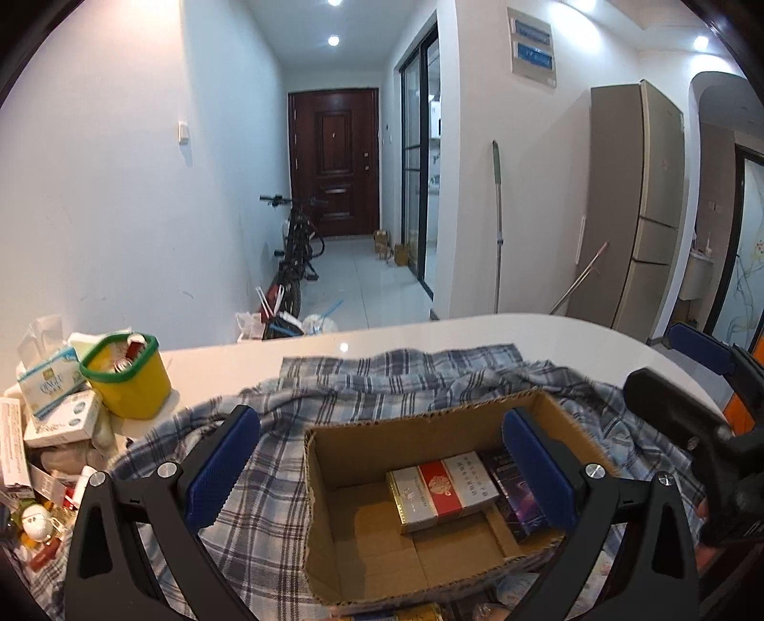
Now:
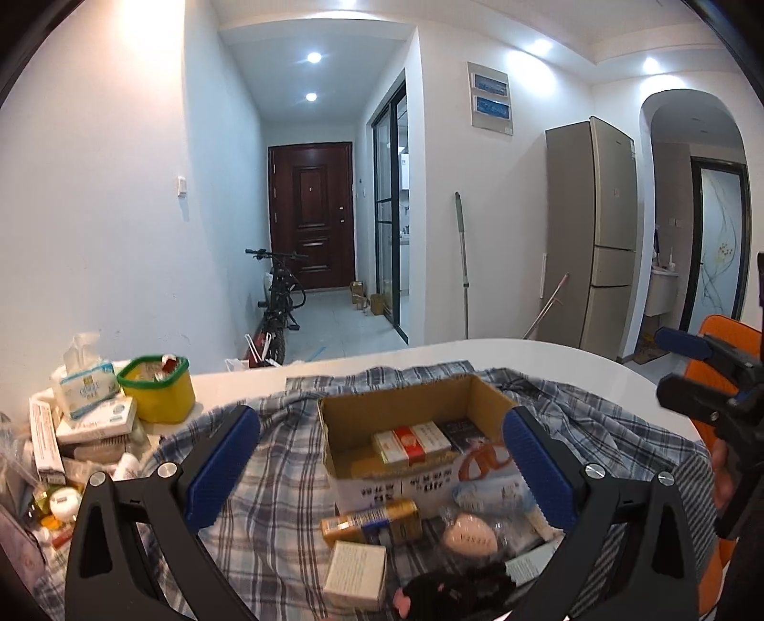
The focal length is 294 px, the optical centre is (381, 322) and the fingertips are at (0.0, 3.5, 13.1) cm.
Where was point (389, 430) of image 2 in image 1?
[413, 465]
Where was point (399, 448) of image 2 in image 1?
[425, 497]
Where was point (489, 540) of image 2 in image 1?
out of view
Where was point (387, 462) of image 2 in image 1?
[406, 522]
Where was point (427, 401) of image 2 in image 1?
[469, 427]
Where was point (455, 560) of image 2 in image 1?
out of view
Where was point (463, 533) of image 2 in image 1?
out of view
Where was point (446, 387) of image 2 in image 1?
[502, 409]
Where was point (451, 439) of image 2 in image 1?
[499, 483]
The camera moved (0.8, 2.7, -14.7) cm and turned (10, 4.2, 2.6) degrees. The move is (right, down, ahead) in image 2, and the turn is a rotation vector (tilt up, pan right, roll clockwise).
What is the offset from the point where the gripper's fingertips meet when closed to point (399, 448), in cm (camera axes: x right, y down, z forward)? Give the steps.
Same point in image 1: (425, 497)
Lens distortion: too large to triangulate
Depth ≈ 33.1 cm
Right of the camera ≈ 2.2 cm
Down from the camera ≈ 15.1 cm
Offset = (right, down, depth) - fingertips = (2.2, 15.1, 33.1) - (0.0, 3.5, 13.1) = (2.2, 11.6, 20.0) cm
Is that point where the fingertips would close? no
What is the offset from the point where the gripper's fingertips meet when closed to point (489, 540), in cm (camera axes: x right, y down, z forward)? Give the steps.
Same point in image 1: out of view, so can't triangulate
Depth ≈ 19.1 cm
Right of the camera ≈ 9.4 cm
Down from the camera ≈ 18.9 cm
Offset = (right, down, depth) - fingertips = (9.4, 18.9, 19.1) - (0.0, 3.5, 13.1) = (9.4, 15.4, 6.0) cm
Is that point where the fingertips would close? no
